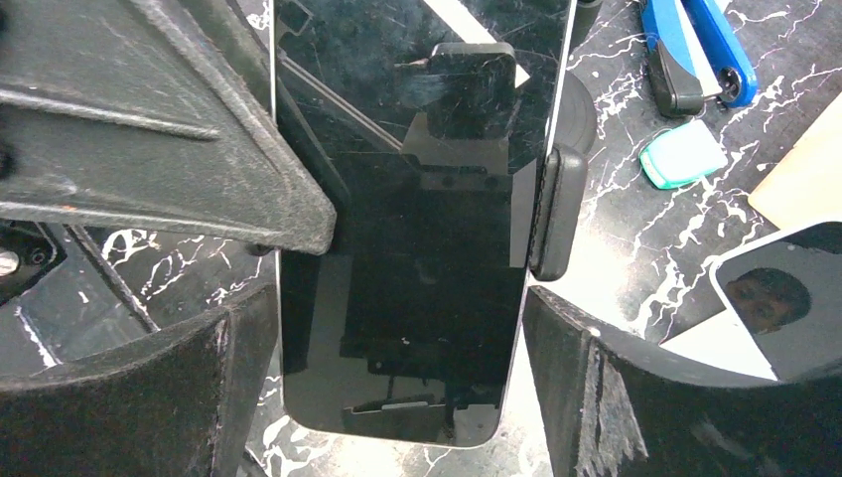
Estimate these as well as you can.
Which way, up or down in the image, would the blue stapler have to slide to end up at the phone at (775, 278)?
Down
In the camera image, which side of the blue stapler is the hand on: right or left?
Left
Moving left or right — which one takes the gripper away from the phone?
Left
